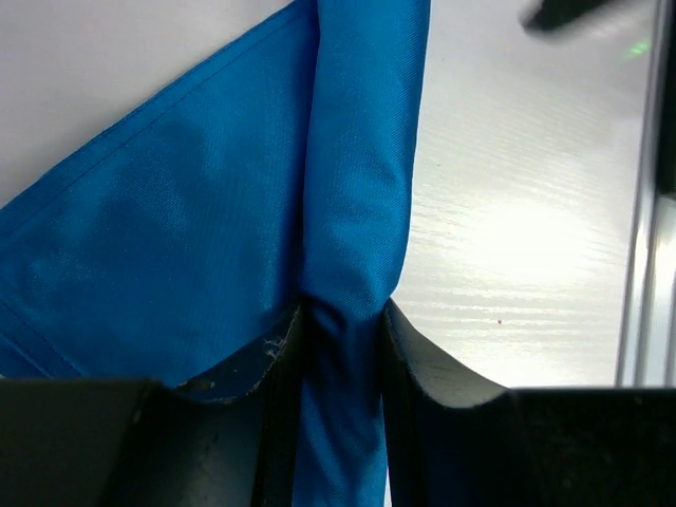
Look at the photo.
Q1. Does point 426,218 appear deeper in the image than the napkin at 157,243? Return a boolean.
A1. true

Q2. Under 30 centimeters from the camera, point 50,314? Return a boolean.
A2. true

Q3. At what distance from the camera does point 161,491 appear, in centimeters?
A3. 3.7 centimeters

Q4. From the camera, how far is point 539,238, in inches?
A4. 7.9 inches

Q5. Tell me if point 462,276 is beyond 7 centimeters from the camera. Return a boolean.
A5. true

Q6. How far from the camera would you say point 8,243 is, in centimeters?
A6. 11.7 centimeters

